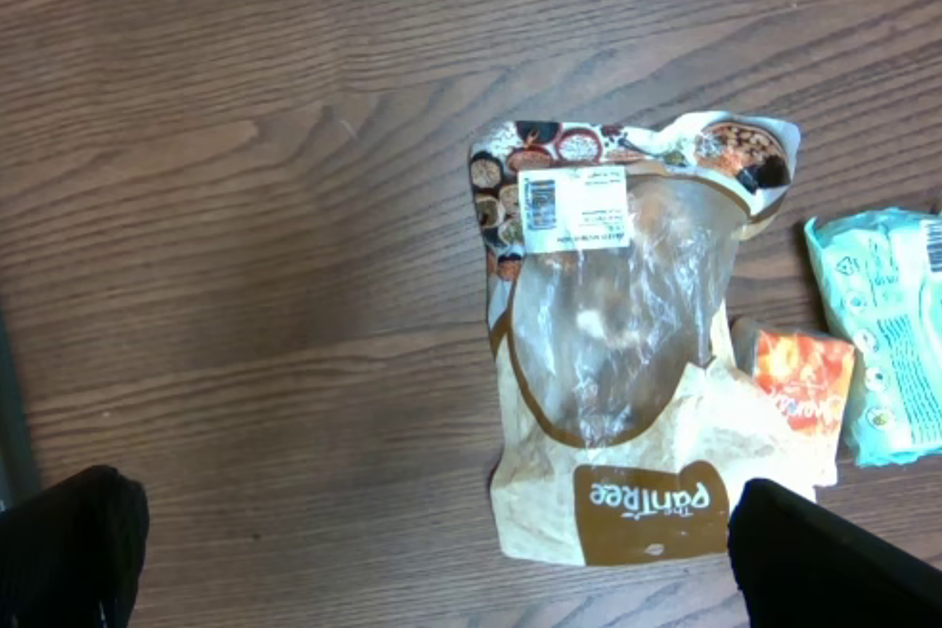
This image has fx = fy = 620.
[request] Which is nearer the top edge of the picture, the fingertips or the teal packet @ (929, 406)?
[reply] The teal packet @ (929, 406)
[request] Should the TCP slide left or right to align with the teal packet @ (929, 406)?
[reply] Right
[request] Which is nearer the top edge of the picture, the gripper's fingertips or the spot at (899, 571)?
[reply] The gripper's fingertips
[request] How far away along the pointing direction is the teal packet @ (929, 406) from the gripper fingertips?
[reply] Around 6.5 inches
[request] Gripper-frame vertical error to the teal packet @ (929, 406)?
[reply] Down 4.2 inches
